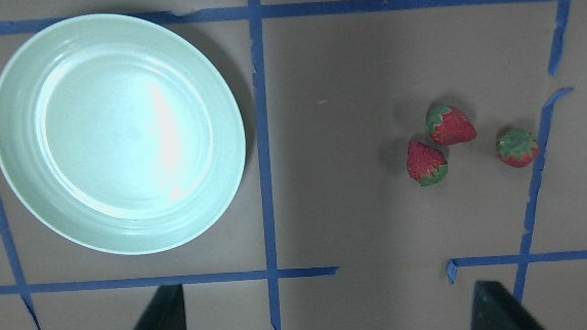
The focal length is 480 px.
What does the red strawberry at [450, 126] measure across?
Answer:
roughly 35 mm
Estimate the camera's range to the red strawberry at [450, 126].
Answer:
Estimated at 375 mm.
